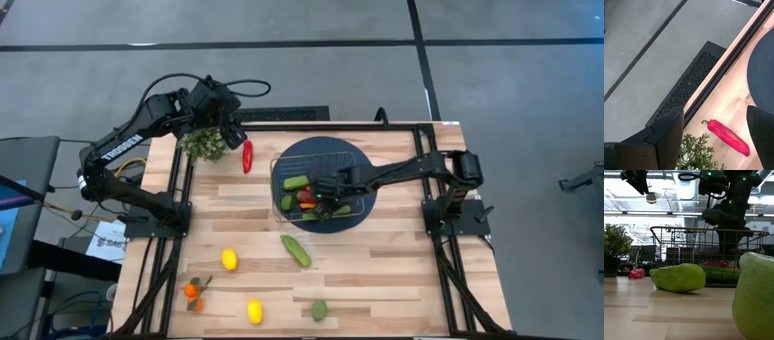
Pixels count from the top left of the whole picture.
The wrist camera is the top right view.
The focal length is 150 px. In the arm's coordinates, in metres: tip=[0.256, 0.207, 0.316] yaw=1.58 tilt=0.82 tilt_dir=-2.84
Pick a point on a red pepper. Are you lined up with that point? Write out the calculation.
Red pepper: at (727, 137)
Going straight down, the gripper lands at: (743, 143)
Offset right in the picture ~ -0.035 m
Offset up in the picture ~ 0.014 m
Picture right, in the arm's axes = (cos(yaw), sin(yaw)) = (cos(1.58), sin(1.58)) = (-0.009, 1.000)
Picture up, in the arm's axes = (-sin(yaw), cos(yaw)) = (-1.000, -0.009)
Move = offset right * picture right + offset up * picture up = -0.035 * (-0.009, 1.000) + 0.014 * (-1.000, -0.009) = (-0.014, -0.035) m
Target = tip + move = (0.256, 0.207) + (-0.014, -0.035) = (0.242, 0.172) m
Length of the move = sqrt((-0.014)**2 + (-0.035)**2) = 0.038 m
Lined up (within 0.02 m)? 0.038 >= 0.02, so no
